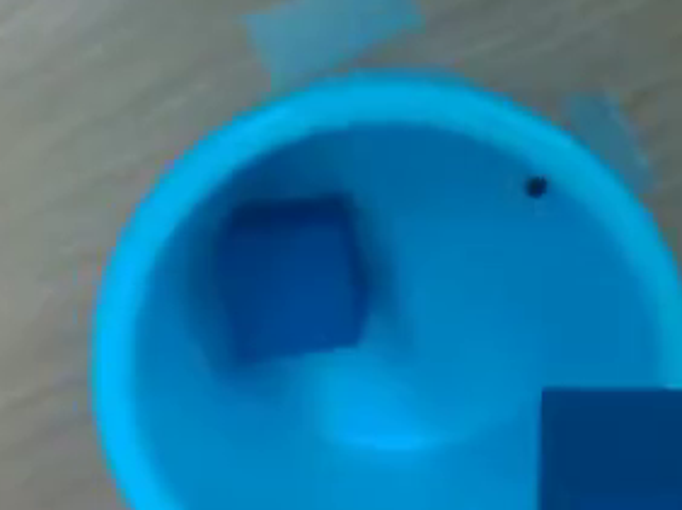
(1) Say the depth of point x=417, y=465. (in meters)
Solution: 0.314 meters
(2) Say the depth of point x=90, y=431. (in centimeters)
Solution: 33.1 centimeters
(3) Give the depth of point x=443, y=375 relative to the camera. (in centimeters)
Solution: 31.8 centimeters
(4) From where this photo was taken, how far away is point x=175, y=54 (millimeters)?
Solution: 307 millimeters
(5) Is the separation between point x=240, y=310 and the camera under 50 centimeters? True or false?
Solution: true
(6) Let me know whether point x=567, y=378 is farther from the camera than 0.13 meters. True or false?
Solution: true
